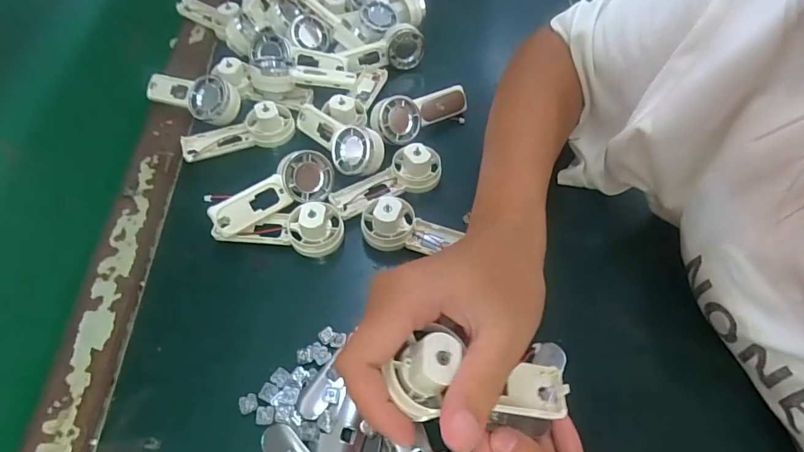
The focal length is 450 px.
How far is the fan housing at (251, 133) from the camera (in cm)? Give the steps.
Opposite edges: (180, 140), (294, 119)
Real size ≈ 9.8 cm
Apparent size = √((294 − 180)² + (140 − 119)²) = 116 px
Distance = focal length × real size ÷ apparent size = 450 × 9.8 ÷ 116 = 38.0 cm
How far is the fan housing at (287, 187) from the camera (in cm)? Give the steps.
Opposite edges: (212, 222), (332, 165)
Real size ≈ 9.9 cm
Apparent size = √((332 − 212)² + (222 − 165)²) = 133 px
Distance = focal length × real size ÷ apparent size = 450 × 9.9 ÷ 133 = 33.5 cm
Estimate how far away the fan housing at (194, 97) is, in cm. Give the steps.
Opposite edges: (152, 75), (239, 111)
Real size ≈ 8.4 cm
Apparent size = √((239 − 152)² + (111 − 75)²) = 94 px
Distance = focal length × real size ÷ apparent size = 450 × 8.4 ÷ 94 = 40.2 cm
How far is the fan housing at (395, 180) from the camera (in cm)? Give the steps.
Opposite edges: (336, 208), (440, 156)
Real size ≈ 9.0 cm
Apparent size = √((440 − 336)² + (208 − 156)²) = 116 px
Distance = focal length × real size ÷ apparent size = 450 × 9.0 ÷ 116 = 34.9 cm
